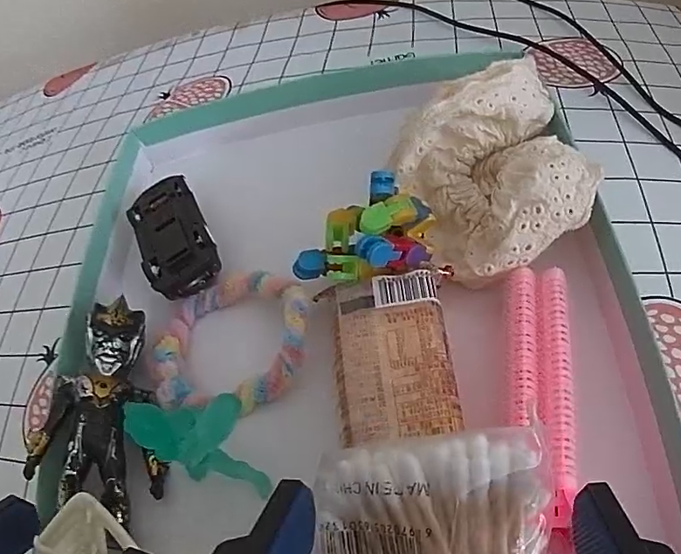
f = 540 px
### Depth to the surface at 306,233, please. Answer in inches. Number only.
10

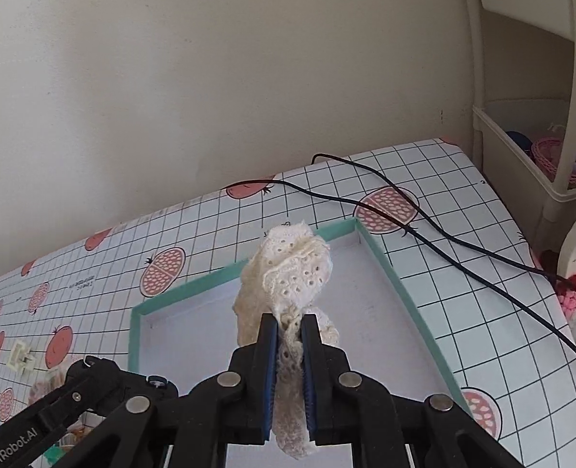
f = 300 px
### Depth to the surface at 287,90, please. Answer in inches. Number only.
15

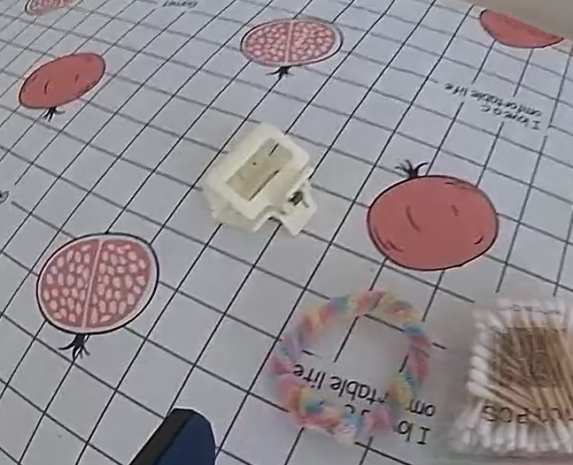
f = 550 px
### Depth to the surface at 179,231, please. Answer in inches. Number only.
11

